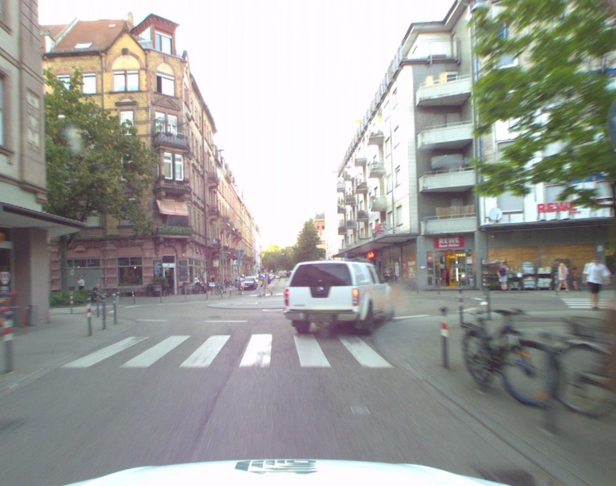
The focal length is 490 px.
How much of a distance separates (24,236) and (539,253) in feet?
85.1

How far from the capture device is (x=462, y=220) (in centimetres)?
3078

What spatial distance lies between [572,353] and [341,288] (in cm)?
605

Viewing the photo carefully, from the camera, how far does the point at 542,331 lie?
465 cm

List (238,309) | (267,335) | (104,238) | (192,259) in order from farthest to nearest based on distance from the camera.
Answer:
1. (192,259)
2. (104,238)
3. (238,309)
4. (267,335)

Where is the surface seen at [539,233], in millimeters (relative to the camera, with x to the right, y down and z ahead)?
(12722, -449, 28923)

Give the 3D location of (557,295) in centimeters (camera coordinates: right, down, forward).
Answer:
(1108, 240, 2325)

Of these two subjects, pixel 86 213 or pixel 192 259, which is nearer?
pixel 86 213

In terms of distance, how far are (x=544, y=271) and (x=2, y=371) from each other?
27.1 metres

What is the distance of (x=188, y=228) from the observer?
3810cm

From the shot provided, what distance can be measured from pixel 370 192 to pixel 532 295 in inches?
955

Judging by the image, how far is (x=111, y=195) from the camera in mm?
33092

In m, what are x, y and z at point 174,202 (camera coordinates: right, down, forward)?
(-10.48, -3.06, 37.81)

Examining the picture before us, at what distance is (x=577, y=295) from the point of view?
23.0m

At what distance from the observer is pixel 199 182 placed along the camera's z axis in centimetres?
4673

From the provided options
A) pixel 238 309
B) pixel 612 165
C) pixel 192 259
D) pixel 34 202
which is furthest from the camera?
pixel 192 259

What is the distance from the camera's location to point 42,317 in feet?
47.7

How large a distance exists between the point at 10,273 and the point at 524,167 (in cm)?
1393

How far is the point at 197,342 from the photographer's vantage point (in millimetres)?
10586

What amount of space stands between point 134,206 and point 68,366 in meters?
26.6

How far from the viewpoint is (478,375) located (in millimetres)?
6369

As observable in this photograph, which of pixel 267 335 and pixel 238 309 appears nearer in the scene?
pixel 267 335

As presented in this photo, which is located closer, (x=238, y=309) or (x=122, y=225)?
(x=238, y=309)
